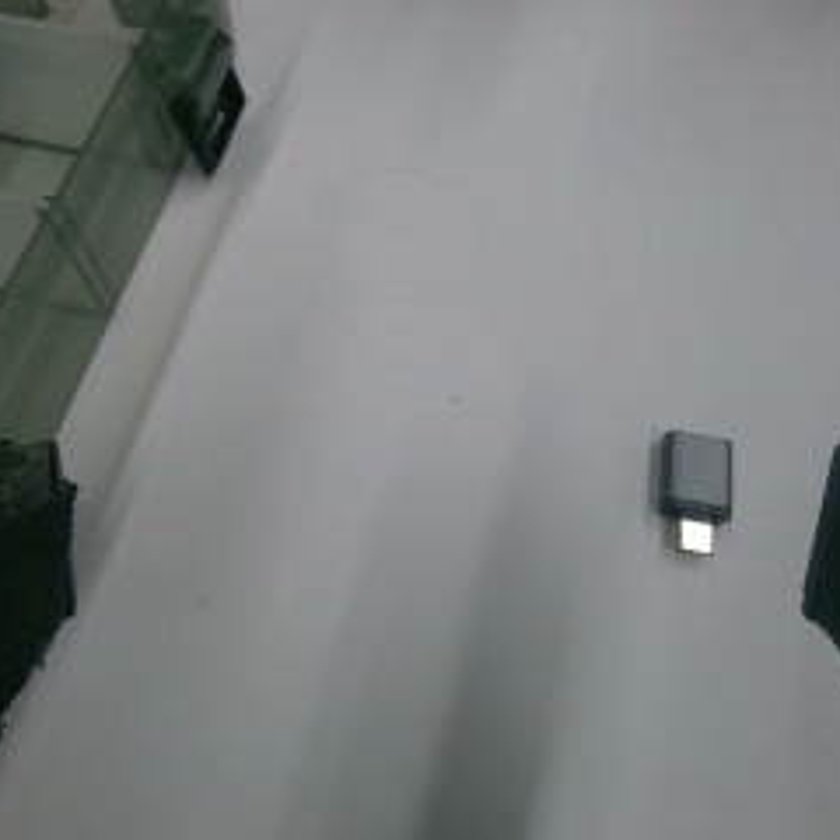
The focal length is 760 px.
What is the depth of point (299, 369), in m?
0.187
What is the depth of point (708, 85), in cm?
22.0
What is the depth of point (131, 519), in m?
0.173
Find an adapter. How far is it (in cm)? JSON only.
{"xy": [698, 453], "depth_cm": 16.8}
